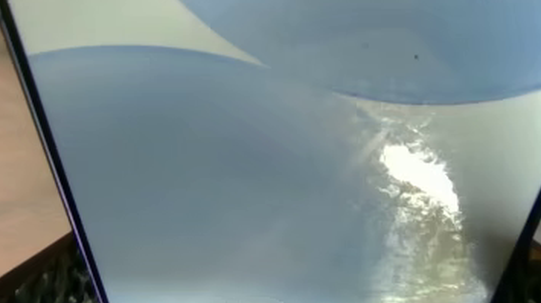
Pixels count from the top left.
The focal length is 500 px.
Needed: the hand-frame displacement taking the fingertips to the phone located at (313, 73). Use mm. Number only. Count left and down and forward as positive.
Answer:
(-1, -45, -12)
